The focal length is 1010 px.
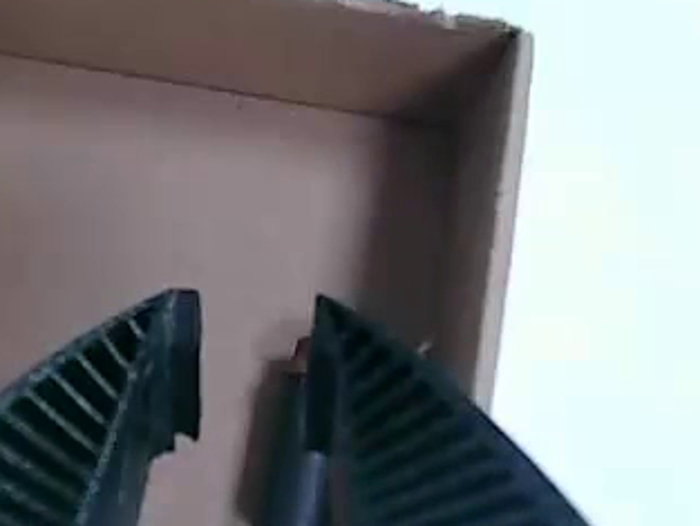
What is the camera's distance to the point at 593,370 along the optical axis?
0.822 feet

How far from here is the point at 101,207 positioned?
0.256 meters

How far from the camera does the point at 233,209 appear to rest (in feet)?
0.843

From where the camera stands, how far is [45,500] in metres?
0.095

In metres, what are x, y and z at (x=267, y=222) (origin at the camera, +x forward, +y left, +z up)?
(0.256, 0.021, 0.010)

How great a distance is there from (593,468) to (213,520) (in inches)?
3.48

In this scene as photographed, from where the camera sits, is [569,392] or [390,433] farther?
[569,392]

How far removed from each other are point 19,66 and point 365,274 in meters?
0.112

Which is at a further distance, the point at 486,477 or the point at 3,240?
the point at 3,240

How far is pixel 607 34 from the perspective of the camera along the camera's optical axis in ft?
0.906

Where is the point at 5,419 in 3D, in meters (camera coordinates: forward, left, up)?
(0.104, 0.036, -0.016)

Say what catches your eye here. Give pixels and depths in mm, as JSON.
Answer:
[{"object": "cardboard box", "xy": [202, 14], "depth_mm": 229}]

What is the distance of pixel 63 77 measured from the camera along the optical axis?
0.267m

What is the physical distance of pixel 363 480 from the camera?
3.97 inches

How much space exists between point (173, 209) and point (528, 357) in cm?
9.6

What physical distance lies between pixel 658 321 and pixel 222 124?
12.0 centimetres

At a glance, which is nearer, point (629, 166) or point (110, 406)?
point (110, 406)

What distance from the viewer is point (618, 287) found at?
0.842ft
